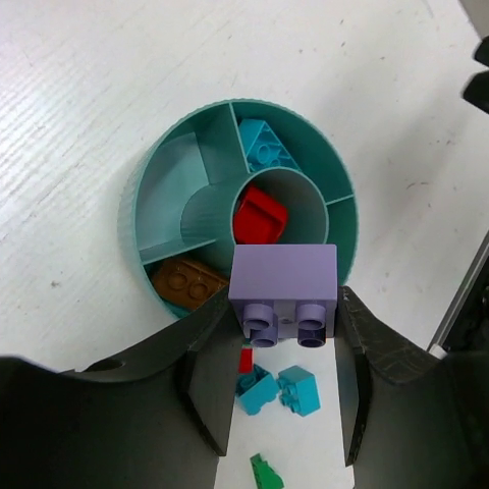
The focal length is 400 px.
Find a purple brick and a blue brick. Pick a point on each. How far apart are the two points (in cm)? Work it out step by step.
Purple brick: pixel (282, 284), depth ≈ 11.9 cm
Blue brick: pixel (297, 386), depth ≈ 33.4 cm
Gap across the image ≈ 10.5 cm
Depth gap = 33.4 - 11.9 = 21.5 cm
Total distance = √(gap across the image² + depth gap²) = √(10.5² + 21.5²) = 23.9 cm
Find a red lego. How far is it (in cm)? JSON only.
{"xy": [260, 218], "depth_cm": 25.4}
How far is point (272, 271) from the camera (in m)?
0.121
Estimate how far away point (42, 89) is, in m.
0.260
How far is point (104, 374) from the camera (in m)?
0.064
